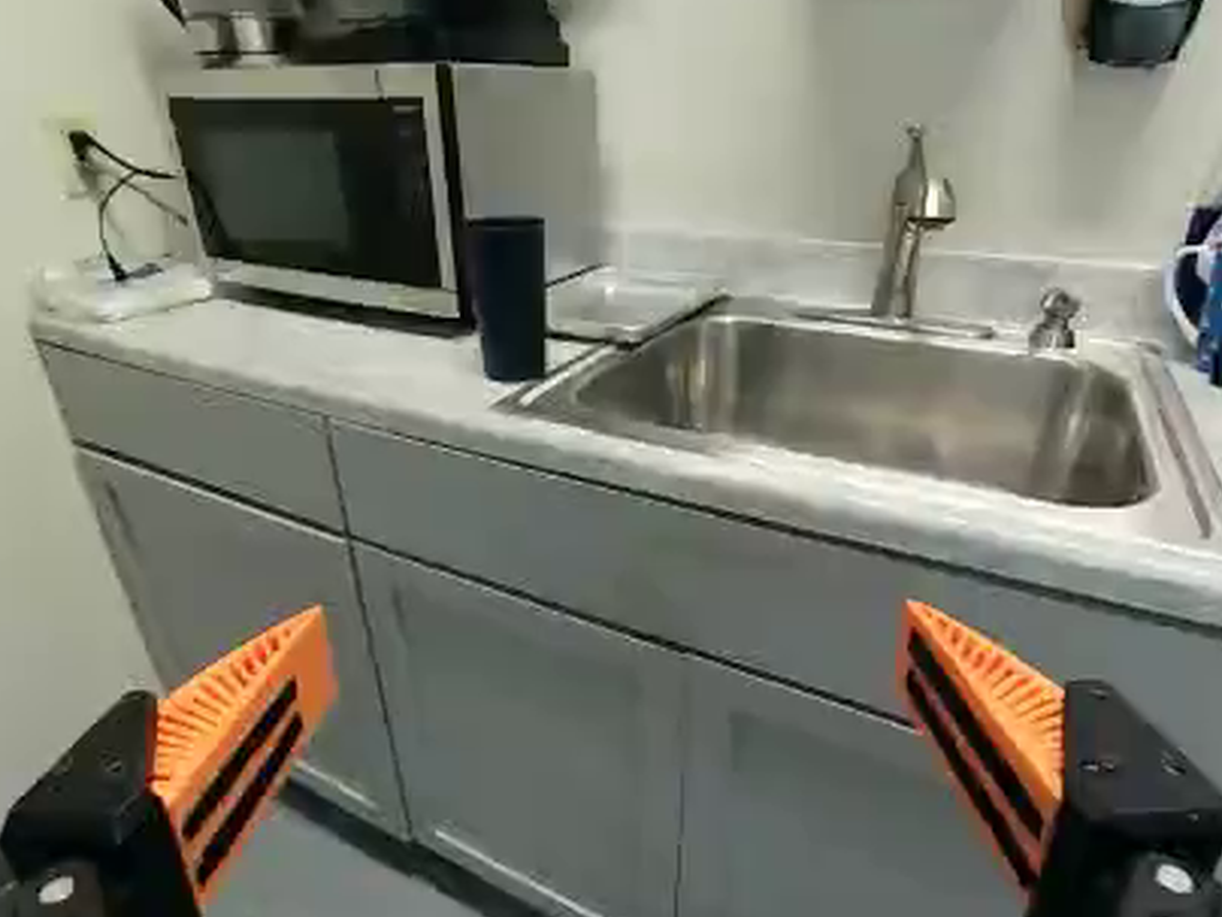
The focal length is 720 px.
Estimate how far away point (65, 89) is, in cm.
94.3
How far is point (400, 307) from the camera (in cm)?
88.4
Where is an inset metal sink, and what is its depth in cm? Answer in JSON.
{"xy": [824, 397], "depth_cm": 94.1}
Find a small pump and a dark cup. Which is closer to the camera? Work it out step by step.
Small pump: at (1057, 322), depth ≈ 82.6 cm
Dark cup: at (512, 298), depth ≈ 70.6 cm
Comparison: 70.6 < 82.6
Closer: dark cup
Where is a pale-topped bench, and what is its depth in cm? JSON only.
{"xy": [285, 343], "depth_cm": 87.6}
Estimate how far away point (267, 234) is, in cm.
94.5
